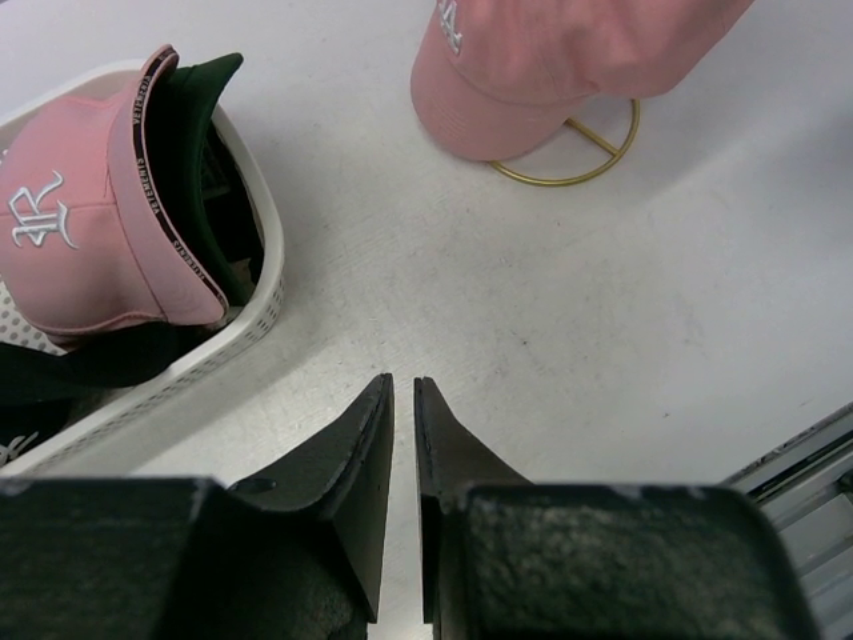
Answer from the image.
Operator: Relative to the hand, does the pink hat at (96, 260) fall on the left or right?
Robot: left
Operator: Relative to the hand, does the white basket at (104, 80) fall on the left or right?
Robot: left
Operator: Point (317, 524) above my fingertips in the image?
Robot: no
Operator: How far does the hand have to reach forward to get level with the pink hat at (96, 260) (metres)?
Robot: 0.145 m
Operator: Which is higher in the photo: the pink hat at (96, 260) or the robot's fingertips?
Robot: the pink hat at (96, 260)
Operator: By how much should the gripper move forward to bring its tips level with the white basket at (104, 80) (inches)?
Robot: 11.5 in
